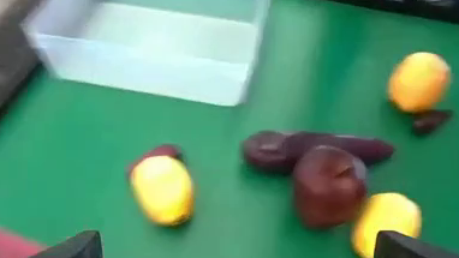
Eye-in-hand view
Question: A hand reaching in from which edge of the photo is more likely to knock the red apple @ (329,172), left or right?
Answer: Right

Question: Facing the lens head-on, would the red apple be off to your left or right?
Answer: Left

